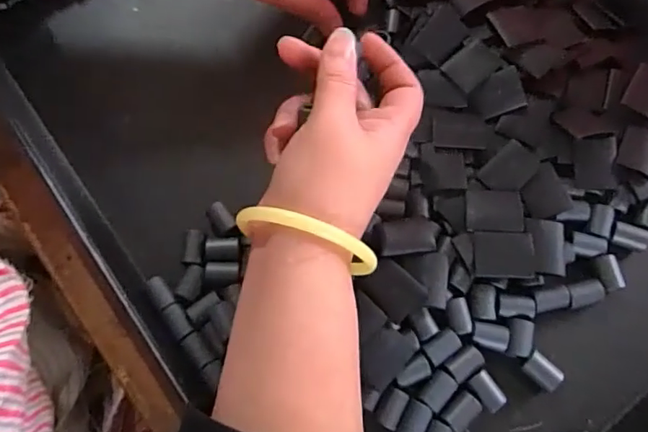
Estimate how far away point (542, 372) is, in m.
0.29
